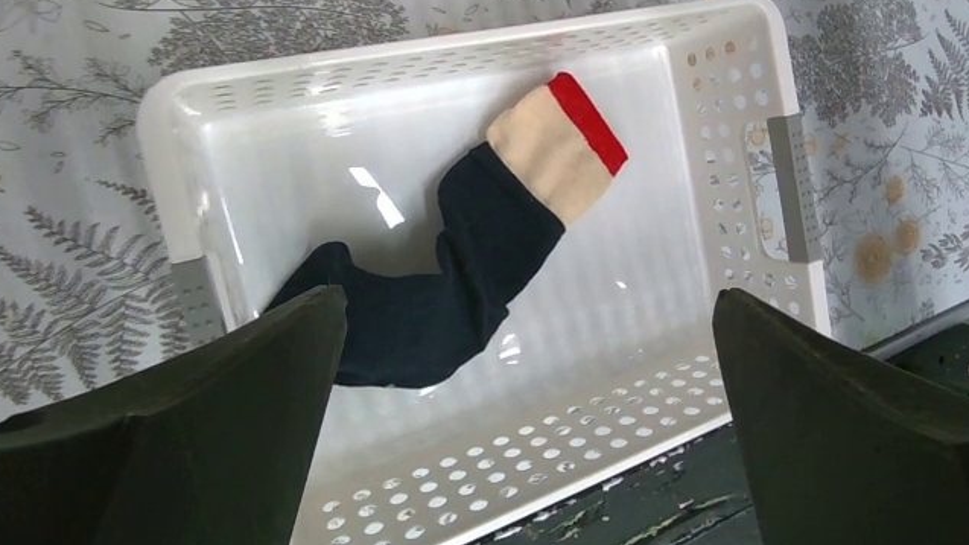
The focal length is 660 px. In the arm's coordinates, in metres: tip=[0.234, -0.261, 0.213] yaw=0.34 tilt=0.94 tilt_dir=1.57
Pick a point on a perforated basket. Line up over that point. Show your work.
Perforated basket: at (301, 148)
Spot straight below the gripper: (369, 249)
Error right in the image ≈ -0.033 m
Error up in the image ≈ 0.050 m
Image right, in the arm's axes = (cos(yaw), sin(yaw)) = (cos(0.34), sin(0.34)) = (0.943, 0.333)
Image up, in the arm's axes = (-sin(yaw), cos(yaw)) = (-0.333, 0.943)
Move = error right × image right + error up × image up = -0.033 × (0.943, 0.333) + 0.050 × (-0.333, 0.943) = (-0.048, 0.036) m
New position = tip + move = (0.234, -0.261) + (-0.048, 0.036) = (0.186, -0.225) m
Length of the move = √((-0.048)² + 0.036²) = 0.060 m
Already lined up (within 0.02 m)? 0.060 ≥ 0.02, so no
